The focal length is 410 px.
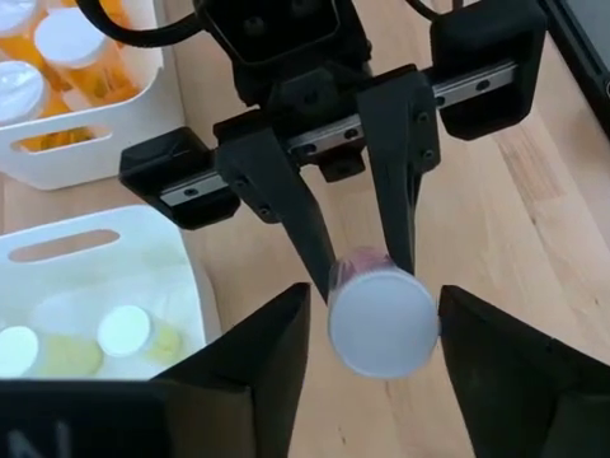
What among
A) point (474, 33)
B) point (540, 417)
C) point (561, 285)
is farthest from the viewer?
point (561, 285)

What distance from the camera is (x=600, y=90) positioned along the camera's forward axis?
0.322 m

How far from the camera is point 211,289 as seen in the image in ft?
0.942

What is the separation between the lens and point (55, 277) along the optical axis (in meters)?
0.271

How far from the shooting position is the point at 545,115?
329mm

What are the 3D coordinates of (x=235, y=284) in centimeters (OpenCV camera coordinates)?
(-4.8, 3.9, 29.2)

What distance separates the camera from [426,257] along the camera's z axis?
0.291m

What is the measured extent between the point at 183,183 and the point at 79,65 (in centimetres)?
14.8

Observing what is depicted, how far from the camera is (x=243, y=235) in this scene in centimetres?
30.4

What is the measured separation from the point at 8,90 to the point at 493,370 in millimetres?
313

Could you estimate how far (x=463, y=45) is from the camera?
6.17 inches

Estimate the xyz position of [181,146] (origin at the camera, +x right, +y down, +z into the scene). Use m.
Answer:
(-0.053, -0.036, 0.184)

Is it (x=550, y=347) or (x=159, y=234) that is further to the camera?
(x=159, y=234)

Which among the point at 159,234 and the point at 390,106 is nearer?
the point at 390,106

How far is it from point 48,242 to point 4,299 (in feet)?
0.157

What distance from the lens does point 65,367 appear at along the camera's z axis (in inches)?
9.71

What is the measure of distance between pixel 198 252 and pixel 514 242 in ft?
0.755

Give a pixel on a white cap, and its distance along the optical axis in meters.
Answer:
(383, 325), 0.095 meters
